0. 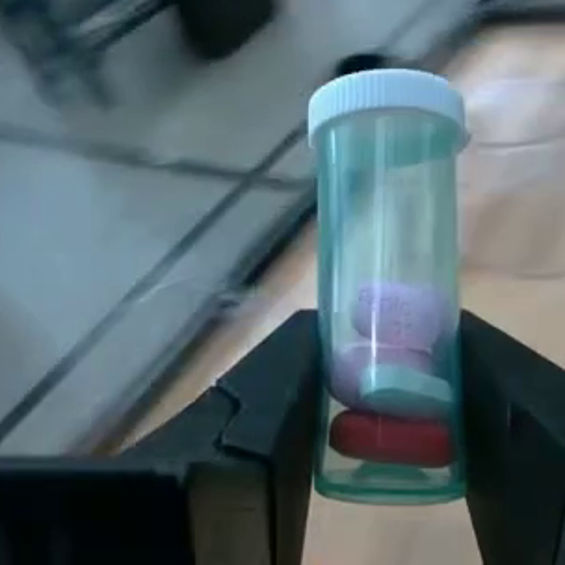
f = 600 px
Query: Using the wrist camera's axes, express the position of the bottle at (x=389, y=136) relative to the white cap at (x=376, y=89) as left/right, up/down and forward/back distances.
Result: 0.2 cm right, 0.7 cm down, 0.0 cm forward
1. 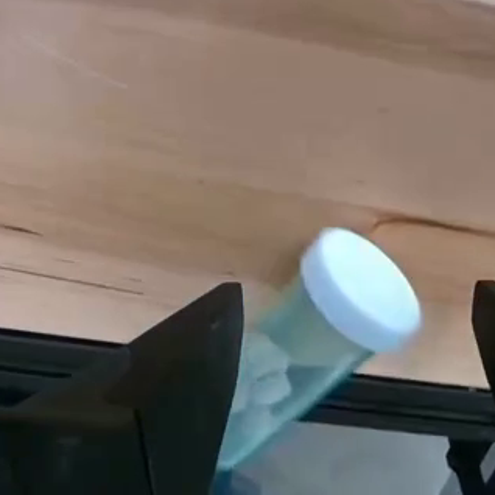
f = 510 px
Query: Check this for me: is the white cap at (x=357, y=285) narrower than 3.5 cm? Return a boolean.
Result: true
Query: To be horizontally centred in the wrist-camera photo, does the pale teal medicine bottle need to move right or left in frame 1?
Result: left
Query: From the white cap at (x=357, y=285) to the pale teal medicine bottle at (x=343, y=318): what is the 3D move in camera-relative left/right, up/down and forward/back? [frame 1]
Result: 0.3 cm left, 0.7 cm down, 0.2 cm back
